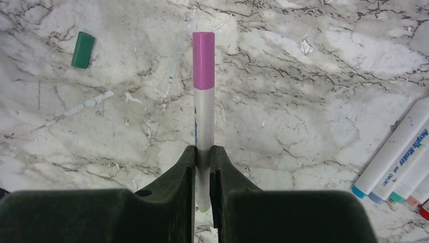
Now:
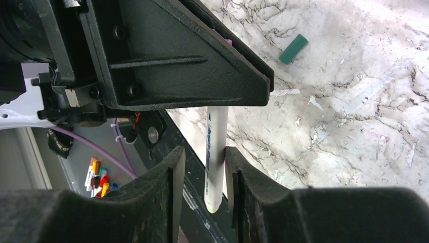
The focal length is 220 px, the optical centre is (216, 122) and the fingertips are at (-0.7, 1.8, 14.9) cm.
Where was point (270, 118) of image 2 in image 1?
[100, 131]
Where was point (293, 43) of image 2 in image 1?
[78, 43]
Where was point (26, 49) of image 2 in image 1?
out of view
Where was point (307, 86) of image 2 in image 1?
[118, 85]
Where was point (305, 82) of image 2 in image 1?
[114, 81]
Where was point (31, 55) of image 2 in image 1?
out of view
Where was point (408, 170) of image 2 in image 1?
[227, 127]
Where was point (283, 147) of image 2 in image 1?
[127, 154]
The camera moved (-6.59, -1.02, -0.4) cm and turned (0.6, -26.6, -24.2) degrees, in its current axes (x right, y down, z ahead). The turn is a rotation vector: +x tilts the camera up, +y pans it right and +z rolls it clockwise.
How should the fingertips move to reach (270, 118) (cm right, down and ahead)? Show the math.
In image 1: (100, 131)
Lens distortion: small
Without the rotation = (100, 131) rotated by (-0.6, 26.6, 24.2) degrees = (214, 109)
Disparity in x = 214 - 270 = -56 px
Pixels from centre = 214 - 216 = -2 px
Depth = (focal length * move right - pixels from centre * move ahead) / disparity = (220 * (-6.59) - (-2) * (-0.4)) / (-56) = (-1449.8 - 0.8) / (-56) = -1450.6 / (-56) = 25.9 cm
Right of the camera = (x - centre x) * depth / focal length = (270 - 216) * 25.9 / 220 = 6.4 cm
Down from the camera = (y - centre y) * depth / focal length = (118 - 122) * 25.9 / 220 = -0.5 cm
Offset = (right, down, depth) - fingertips = (6.4, -0.5, 25.9) - (-0.7, 1.8, 14.9) = (7.1, -2.3, 11.0) cm
Is that point where the fingertips would close? no
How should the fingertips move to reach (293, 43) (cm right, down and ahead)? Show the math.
In image 1: (78, 43)
Lens distortion: small
Without the rotation = (78, 43) rotated by (-0.6, 26.6, 24.2) degrees = (229, 31)
Disparity in x = 229 - 293 = -64 px
Pixels from centre = 229 - 216 = 13 px
Depth = (focal length * move right - pixels from centre * move ahead) / disparity = (220 * (-6.59) - 13 * (-0.4)) / (-64) = (-1449.8 - (-5.2)) / (-64) = -1444.6 / (-64) = 22.6 cm
Right of the camera = (x - centre x) * depth / focal length = (293 - 216) * 22.6 / 220 = 7.9 cm
Down from the camera = (y - centre y) * depth / focal length = (43 - 122) * 22.6 / 220 = -8.1 cm
Offset = (right, down, depth) - fingertips = (7.9, -8.1, 22.6) - (-0.7, 1.8, 14.9) = (8.6, -9.9, 7.7) cm
Is that point where the fingertips would close? no
